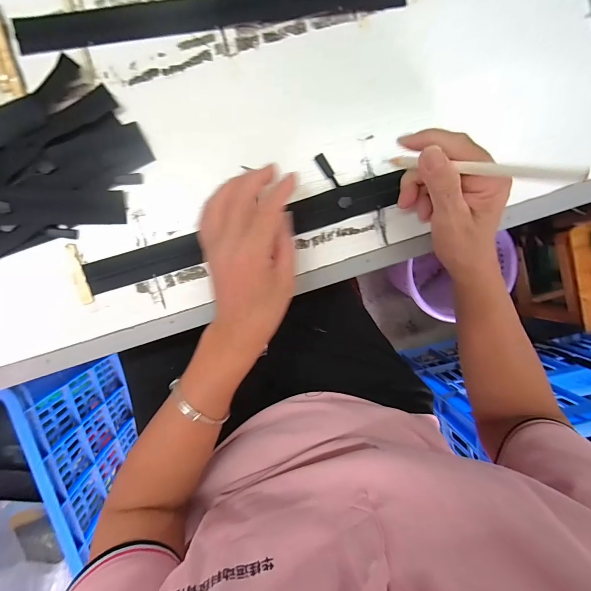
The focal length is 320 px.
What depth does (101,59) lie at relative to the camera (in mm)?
280

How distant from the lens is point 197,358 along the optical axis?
0.964 ft

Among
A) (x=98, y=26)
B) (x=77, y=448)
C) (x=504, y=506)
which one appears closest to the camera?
(x=504, y=506)

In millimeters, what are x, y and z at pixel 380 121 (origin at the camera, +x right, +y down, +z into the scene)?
(80, -167, 308)

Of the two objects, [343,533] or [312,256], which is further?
[312,256]

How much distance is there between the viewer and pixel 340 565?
0.211 m

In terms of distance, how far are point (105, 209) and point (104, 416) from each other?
0.549 metres

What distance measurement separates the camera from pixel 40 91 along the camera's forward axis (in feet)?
0.906

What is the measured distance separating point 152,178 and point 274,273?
154 mm

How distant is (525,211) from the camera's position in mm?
339

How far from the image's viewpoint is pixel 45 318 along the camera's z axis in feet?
1.010

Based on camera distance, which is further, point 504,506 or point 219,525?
point 219,525

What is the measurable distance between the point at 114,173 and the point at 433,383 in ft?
2.541

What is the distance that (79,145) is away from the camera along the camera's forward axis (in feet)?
0.916

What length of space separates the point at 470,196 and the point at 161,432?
33.4 cm

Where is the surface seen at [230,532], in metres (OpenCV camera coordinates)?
(-0.049, 0.174, 0.240)

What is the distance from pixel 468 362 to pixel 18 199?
47.5 cm

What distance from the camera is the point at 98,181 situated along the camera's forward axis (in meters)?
0.287

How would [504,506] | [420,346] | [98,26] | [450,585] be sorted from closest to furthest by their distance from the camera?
[450,585] < [504,506] < [98,26] < [420,346]

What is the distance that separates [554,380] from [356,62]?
0.837 metres

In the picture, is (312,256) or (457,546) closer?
(457,546)

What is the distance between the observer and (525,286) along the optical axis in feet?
2.746

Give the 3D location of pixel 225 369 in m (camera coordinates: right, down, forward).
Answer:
(-0.062, 0.064, 0.282)
